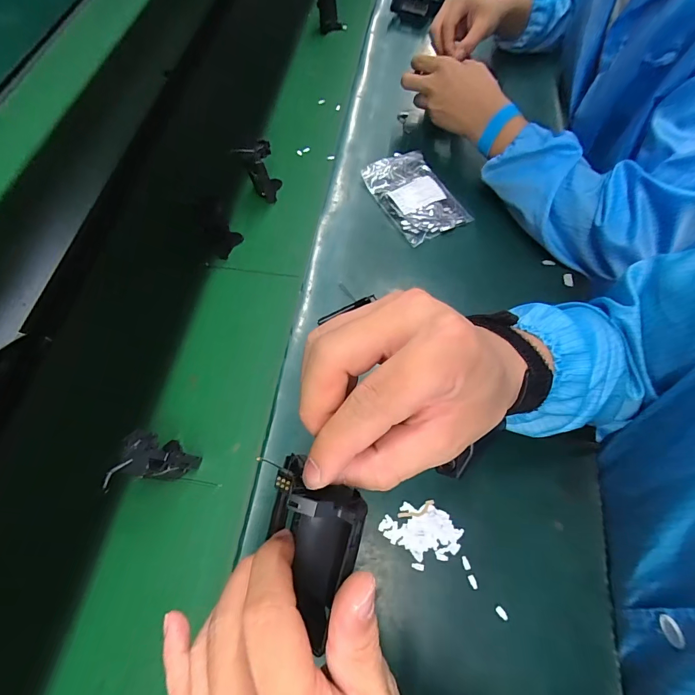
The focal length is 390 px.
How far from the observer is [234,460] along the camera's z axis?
41.0 cm

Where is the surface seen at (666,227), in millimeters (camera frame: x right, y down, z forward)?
(338, -127, 409)

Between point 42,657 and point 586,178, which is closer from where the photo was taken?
point 586,178

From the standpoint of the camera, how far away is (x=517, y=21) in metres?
0.586

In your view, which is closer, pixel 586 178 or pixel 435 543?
pixel 435 543

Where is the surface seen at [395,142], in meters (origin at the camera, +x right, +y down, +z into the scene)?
(0.073, -0.315, 0.594)

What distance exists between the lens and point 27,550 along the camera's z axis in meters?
0.610

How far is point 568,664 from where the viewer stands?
32.4cm

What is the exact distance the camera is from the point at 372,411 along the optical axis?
0.154m

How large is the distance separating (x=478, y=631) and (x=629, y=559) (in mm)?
138

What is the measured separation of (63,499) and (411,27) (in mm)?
1039

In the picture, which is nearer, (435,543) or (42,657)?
(435,543)

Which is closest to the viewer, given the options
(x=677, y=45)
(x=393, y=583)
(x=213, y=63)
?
(x=393, y=583)

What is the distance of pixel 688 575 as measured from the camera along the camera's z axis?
0.852 ft

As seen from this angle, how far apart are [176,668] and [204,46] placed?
1226 millimetres

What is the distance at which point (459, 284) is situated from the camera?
510 millimetres

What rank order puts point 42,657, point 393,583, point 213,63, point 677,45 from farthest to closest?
point 213,63 > point 42,657 > point 677,45 > point 393,583

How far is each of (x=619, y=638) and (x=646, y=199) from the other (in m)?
0.416

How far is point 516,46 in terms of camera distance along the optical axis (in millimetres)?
628

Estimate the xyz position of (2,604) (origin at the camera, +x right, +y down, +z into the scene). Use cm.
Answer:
(-50.1, 37.4, 56.1)

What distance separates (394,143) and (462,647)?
2.064 feet

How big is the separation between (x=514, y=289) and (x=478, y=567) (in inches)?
13.03

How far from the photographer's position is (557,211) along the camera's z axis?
461mm
